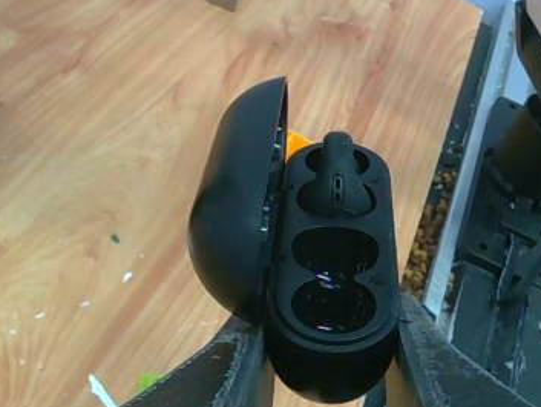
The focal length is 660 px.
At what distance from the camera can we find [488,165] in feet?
1.548

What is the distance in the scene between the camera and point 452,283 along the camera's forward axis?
408 millimetres

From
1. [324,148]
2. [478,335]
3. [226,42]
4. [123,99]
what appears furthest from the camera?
[226,42]

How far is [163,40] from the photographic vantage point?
0.494 metres

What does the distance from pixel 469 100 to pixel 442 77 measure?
3.1cm

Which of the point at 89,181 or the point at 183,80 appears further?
the point at 183,80

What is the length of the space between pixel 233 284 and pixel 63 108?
0.340 meters

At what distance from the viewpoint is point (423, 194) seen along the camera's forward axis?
454 mm

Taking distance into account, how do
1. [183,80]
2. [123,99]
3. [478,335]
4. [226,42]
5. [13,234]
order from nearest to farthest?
[13,234], [478,335], [123,99], [183,80], [226,42]

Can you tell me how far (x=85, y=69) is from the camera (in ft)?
1.477

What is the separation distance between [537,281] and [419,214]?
8.9cm

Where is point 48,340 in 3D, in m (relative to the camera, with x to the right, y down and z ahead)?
(-0.102, 0.063, 0.315)

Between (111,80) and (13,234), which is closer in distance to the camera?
(13,234)

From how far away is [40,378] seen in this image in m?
0.302

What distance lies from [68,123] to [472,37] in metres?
0.400

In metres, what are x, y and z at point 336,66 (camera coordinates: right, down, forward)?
(0.054, -0.109, 0.532)

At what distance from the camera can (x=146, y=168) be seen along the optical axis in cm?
40.4

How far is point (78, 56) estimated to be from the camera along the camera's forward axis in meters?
0.457

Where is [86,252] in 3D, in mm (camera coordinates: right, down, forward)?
(-94, 26, 353)

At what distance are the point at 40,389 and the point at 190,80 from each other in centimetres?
24.4

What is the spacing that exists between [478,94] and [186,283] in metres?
0.340

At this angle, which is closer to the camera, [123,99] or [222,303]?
[222,303]

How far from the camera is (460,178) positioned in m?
0.479
